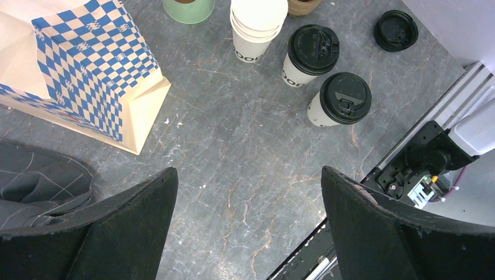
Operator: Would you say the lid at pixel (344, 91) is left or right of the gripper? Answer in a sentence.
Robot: To bring the tool in line with the lid at pixel (344, 91), nudge it right.
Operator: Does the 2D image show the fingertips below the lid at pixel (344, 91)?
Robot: Yes.
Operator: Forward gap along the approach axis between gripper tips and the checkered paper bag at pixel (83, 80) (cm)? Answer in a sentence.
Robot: Along the tool axis, the checkered paper bag at pixel (83, 80) sits beyond the tool tip by 15.0cm.
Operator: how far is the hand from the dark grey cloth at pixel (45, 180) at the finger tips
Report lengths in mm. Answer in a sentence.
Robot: Measured from the fingertips, the dark grey cloth at pixel (45, 180) is 425mm away.
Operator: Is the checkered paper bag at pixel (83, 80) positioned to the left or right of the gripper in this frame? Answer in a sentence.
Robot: With respect to the fingers, the checkered paper bag at pixel (83, 80) is located on the left.
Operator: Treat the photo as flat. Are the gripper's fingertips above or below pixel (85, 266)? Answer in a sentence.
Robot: The gripper's fingertips appear above pixel (85, 266) in the photo.
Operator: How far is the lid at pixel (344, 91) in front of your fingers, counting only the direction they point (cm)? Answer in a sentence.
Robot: Moving straight along its axis, the tool tip reaches the level of the lid at pixel (344, 91) after 24.5cm.
